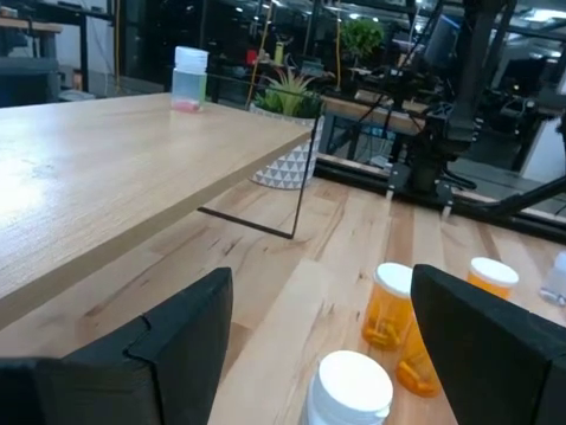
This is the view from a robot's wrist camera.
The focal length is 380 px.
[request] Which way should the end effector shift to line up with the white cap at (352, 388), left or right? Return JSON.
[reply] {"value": "right"}
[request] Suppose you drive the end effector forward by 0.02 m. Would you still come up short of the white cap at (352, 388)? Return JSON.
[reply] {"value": true}
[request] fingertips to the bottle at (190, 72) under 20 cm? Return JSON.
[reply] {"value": false}
